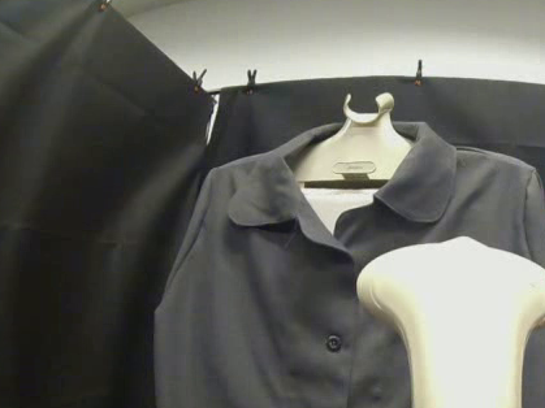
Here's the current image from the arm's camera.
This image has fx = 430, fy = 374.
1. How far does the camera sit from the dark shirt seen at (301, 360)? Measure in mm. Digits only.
399
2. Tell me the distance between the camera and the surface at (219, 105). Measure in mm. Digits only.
1655
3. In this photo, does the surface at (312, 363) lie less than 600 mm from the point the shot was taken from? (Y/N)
Y
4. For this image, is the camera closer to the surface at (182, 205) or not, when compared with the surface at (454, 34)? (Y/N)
Y
